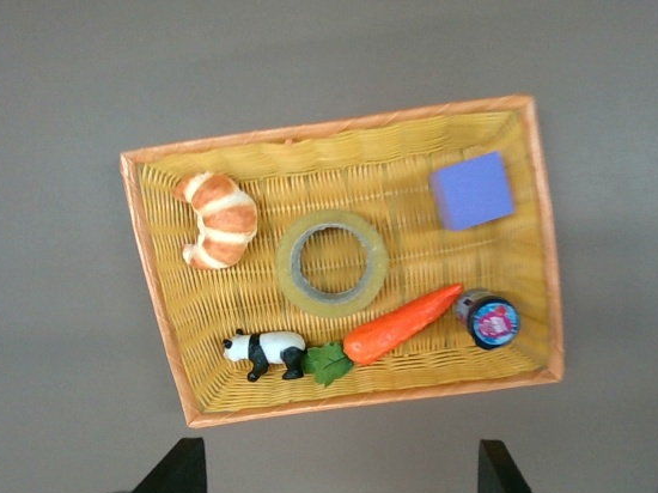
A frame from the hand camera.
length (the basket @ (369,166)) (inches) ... 15.7
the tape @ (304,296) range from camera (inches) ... 18.6
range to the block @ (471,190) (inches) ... 17.2
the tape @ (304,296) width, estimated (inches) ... 4.3
